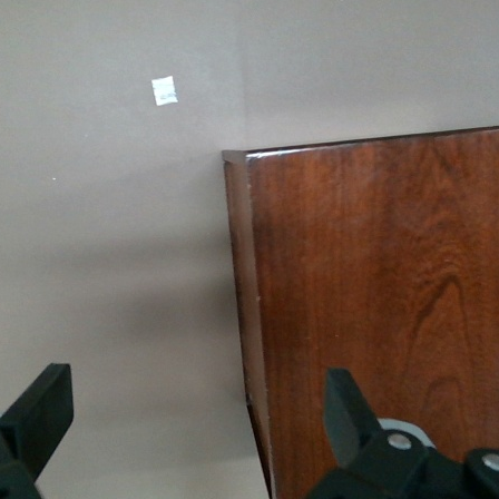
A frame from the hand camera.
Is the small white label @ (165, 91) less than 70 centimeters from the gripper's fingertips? yes
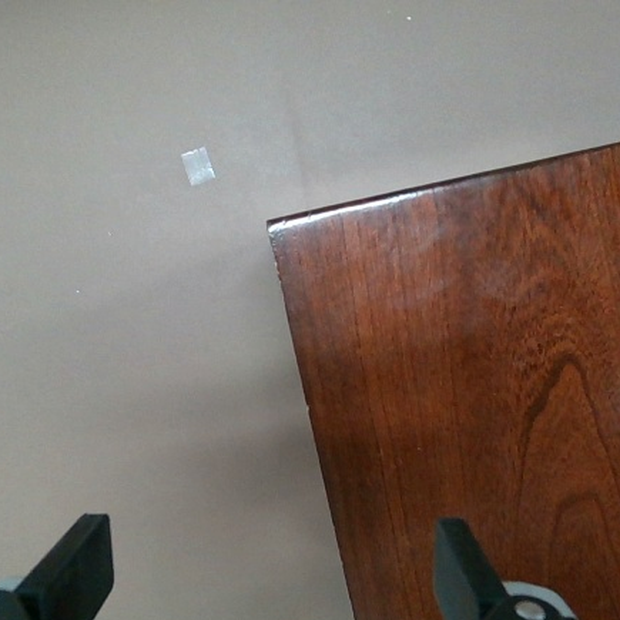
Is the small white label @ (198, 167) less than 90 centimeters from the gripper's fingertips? yes
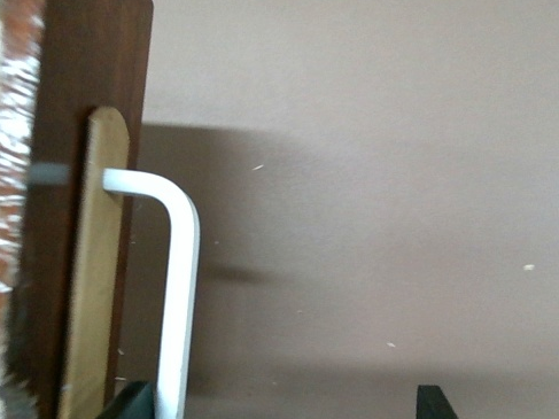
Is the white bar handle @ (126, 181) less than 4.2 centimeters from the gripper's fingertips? no
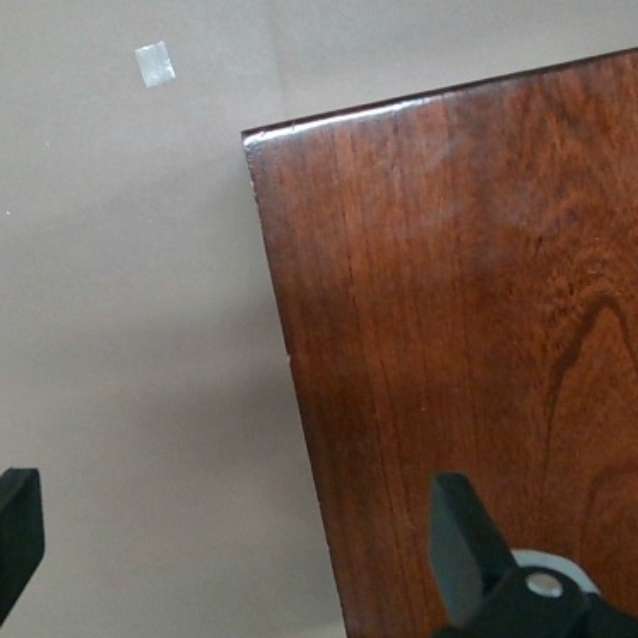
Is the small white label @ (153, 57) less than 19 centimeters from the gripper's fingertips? no
